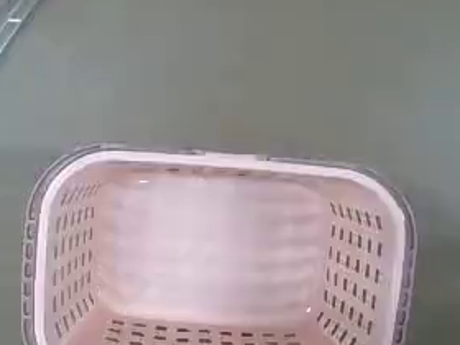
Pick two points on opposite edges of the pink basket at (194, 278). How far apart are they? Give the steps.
Real span: about 29.7 cm
Edge pixels: (25, 267), (409, 291)
Apparent span = sqrt((409 - 25)^2 + (291 - 267)^2) = 385 px
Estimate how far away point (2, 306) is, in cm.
67.3
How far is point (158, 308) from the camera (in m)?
0.670
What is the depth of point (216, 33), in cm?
63.2
